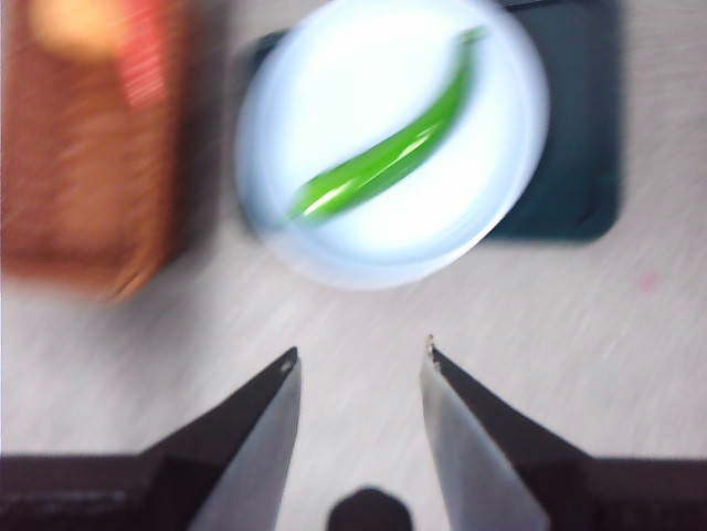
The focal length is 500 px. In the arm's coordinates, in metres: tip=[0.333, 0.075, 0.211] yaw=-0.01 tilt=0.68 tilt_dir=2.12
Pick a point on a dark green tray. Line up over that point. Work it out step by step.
Dark green tray: at (570, 199)
Spot straight below the gripper: (482, 361)
Gap right in the picture ≈ 0.057 m
Gap up in the picture ≈ 0.097 m
Picture right, in the arm's axes = (cos(yaw), sin(yaw)) = (cos(-0.01), sin(-0.01)) = (1.000, -0.010)
Picture up, in the arm's axes = (-sin(yaw), cos(yaw)) = (0.010, 1.000)
Move = gap right × picture right + gap up × picture up = 0.057 × (1.000, -0.010) + 0.097 × (0.010, 1.000) = (0.058, 0.096) m
Target = tip + move = (0.333, 0.075) + (0.058, 0.096) = (0.391, 0.171) m
Distance to move = √(0.058² + 0.096²) = 0.112 m
Lined up to begin with (within 0.02 m)? 0.112 ≥ 0.02, so no
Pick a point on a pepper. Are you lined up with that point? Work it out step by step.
Pepper: at (355, 181)
Spot straight below the gripper: (482, 361)
Gap right in the picture ≈ -0.071 m
Gap up in the picture ≈ 0.114 m
Picture right, in the arm's axes = (cos(yaw), sin(yaw)) = (cos(-0.01), sin(-0.01)) = (1.000, -0.010)
Picture up, in the arm's axes = (-sin(yaw), cos(yaw)) = (0.010, 1.000)
Move = gap right × picture right + gap up × picture up = -0.071 × (1.000, -0.010) + 0.114 × (0.010, 1.000) = (-0.070, 0.115) m
Target = tip + move = (0.333, 0.075) + (-0.070, 0.115) = (0.263, 0.190) m
Distance to move = √((-0.070)² + 0.115²) = 0.135 m
Lined up (within 0.02 m)? 0.135 ≥ 0.02, so no
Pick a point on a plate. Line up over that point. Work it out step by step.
Plate: at (365, 65)
Spot straight below the gripper: (482, 361)
Gap right in the picture ≈ -0.072 m
Gap up in the picture ≈ 0.205 m
Picture right, in the arm's axes = (cos(yaw), sin(yaw)) = (cos(-0.01), sin(-0.01)) = (1.000, -0.010)
Picture up, in the arm's axes = (-sin(yaw), cos(yaw)) = (0.010, 1.000)
Move = gap right × picture right + gap up × picture up = -0.072 × (1.000, -0.010) + 0.205 × (0.010, 1.000) = (-0.070, 0.206) m
Target = tip + move = (0.333, 0.075) + (-0.070, 0.206) = (0.263, 0.281) m
Distance to move = √((-0.070)² + 0.206²) = 0.218 m
Lined up to begin with (within 0.02 m)? 0.218 ≥ 0.02, so no
